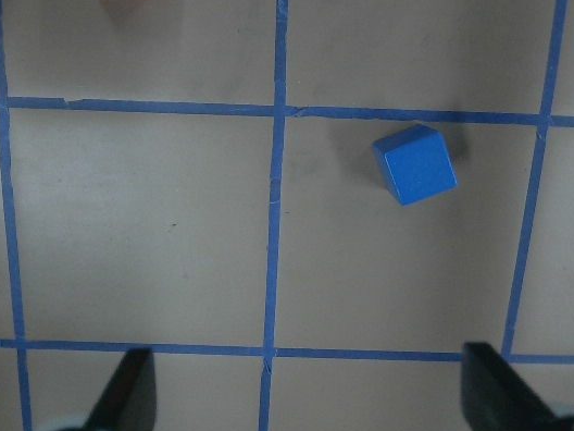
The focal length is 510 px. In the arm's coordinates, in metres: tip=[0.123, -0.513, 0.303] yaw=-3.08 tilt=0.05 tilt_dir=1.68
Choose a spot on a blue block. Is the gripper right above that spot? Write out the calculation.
Blue block: pixel (413, 158)
Spot straight below the gripper: (280, 183)
Error right in the picture ≈ 0.107 m
Error up in the picture ≈ 0.027 m
Picture right, in the arm's axes = (cos(yaw), sin(yaw)) = (cos(-3.08), sin(-3.08)) = (-0.998, -0.062)
Picture up, in the arm's axes = (-sin(yaw), cos(yaw)) = (0.062, -0.998)
Move = error right × picture right + error up × picture up = 0.107 × (-0.998, -0.062) + 0.027 × (0.062, -0.998) = (-0.105, -0.034) m
Goal = tip + move = (0.123, -0.513) + (-0.105, -0.034) = (0.018, -0.547) m
Length of the move = √((-0.105)² + (-0.034)²) = 0.110 m
Lined up (within 0.02 m)? 0.110 ≥ 0.02, so no
